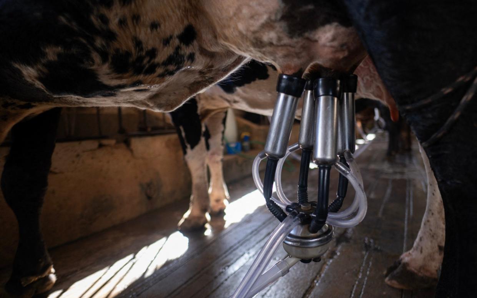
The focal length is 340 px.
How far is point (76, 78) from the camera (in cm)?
73.3
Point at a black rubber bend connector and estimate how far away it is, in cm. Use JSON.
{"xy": [321, 199], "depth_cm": 61.9}
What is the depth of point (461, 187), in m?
0.523
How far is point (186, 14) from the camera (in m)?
0.674
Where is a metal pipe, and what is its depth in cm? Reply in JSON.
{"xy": [284, 115], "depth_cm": 63.5}
